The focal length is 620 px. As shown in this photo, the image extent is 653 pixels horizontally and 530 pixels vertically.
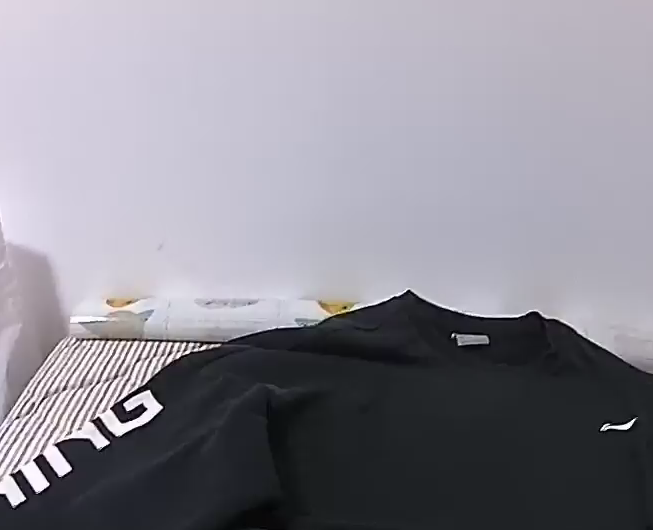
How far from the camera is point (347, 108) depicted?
65.6 centimetres

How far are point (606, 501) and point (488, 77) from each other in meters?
0.46

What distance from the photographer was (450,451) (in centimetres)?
47.1

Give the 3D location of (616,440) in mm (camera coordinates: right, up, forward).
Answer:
(267, -148, 505)

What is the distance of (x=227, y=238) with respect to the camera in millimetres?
684

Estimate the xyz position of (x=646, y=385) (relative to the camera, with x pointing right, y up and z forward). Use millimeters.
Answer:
(352, -114, 607)

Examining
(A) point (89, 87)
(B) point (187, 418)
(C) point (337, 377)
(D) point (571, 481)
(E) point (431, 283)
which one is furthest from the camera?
(E) point (431, 283)

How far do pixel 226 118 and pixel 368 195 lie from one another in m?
0.17

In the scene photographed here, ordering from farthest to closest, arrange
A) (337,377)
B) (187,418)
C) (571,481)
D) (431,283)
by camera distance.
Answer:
(431,283) → (337,377) → (187,418) → (571,481)

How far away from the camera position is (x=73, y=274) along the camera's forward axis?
684 mm

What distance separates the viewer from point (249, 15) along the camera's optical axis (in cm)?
62.6

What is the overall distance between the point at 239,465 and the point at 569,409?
329 millimetres

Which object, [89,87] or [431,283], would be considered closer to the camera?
[89,87]

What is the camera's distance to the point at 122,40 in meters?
0.62

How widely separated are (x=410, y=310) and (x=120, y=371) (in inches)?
11.98

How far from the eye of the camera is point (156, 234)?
68.0cm

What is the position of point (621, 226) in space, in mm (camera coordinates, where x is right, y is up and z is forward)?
(353, 65, 696)

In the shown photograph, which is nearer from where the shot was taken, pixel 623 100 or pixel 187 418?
pixel 187 418

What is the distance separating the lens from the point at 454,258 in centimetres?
69.9

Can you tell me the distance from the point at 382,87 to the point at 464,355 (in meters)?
0.30

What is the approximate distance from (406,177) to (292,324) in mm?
204

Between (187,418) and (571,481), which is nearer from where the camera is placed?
(571,481)

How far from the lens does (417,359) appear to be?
2.003ft
